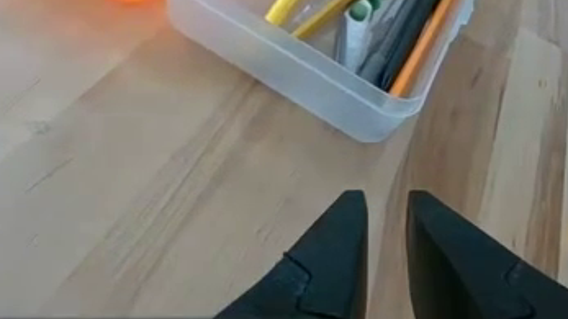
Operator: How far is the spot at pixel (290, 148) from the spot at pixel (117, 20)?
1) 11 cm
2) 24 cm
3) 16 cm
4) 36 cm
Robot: 1)
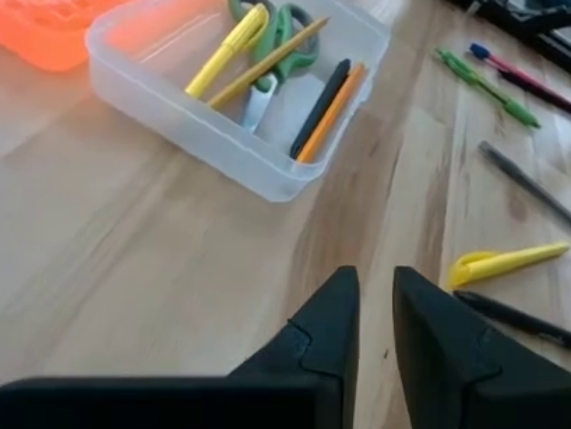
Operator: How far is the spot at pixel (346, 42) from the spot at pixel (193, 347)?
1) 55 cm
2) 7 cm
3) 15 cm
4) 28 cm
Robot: 4)
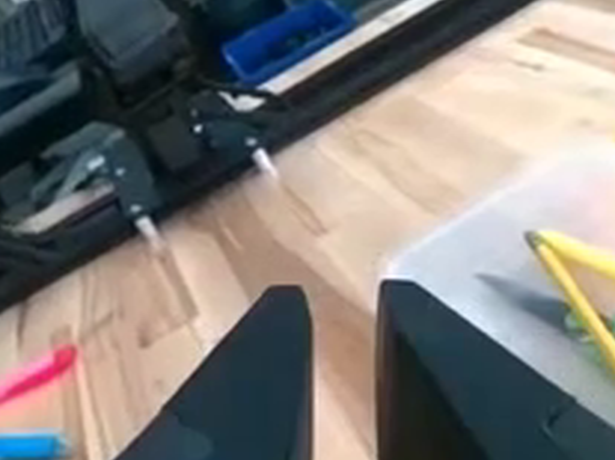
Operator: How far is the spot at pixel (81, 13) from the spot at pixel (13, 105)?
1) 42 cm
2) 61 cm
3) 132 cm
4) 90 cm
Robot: 1)
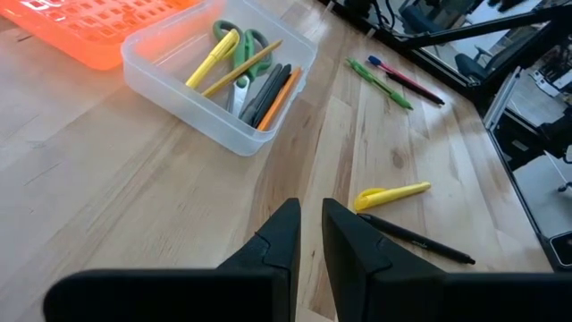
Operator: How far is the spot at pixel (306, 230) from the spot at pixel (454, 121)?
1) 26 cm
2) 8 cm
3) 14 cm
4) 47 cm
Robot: 4)
